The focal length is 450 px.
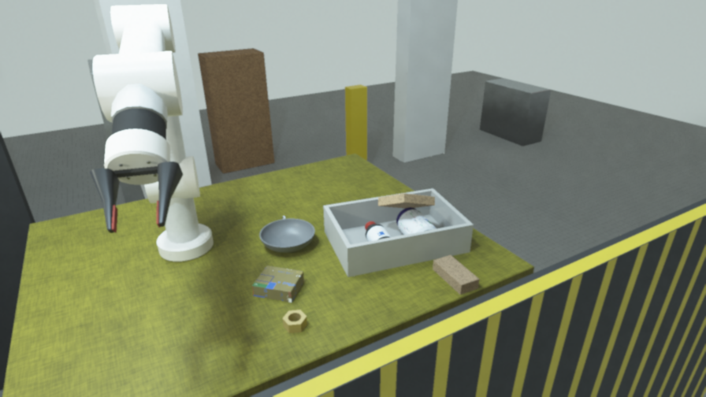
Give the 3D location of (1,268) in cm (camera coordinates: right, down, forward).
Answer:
(-119.1, 23.9, 152.5)

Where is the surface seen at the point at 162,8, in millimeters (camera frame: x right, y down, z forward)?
(-381, -381, 899)

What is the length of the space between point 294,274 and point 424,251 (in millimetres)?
295

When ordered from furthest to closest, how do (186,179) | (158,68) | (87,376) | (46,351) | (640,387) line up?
(186,179) → (46,351) → (87,376) → (158,68) → (640,387)

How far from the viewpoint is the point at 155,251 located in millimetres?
1073

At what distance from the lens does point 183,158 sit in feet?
3.232

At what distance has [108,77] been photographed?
61.8 cm

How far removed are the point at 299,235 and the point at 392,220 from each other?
248 mm

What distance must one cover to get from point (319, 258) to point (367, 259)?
128mm

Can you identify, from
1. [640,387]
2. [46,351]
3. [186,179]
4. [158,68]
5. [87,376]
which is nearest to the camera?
[640,387]

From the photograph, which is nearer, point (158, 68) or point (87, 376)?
point (158, 68)

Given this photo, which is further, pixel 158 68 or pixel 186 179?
pixel 186 179

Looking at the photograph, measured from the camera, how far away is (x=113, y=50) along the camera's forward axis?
227.9 centimetres

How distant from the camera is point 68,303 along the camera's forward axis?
2.979 feet

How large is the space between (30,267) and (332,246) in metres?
0.689

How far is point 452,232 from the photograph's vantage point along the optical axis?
1014 mm

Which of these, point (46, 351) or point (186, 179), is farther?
point (186, 179)

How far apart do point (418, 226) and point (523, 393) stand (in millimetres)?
642

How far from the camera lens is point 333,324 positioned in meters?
0.845

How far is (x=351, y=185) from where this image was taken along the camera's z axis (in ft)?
4.559

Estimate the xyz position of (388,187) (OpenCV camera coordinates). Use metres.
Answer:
(0.107, -0.035, 1.377)

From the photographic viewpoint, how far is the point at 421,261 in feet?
3.357

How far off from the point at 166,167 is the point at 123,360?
40.1cm
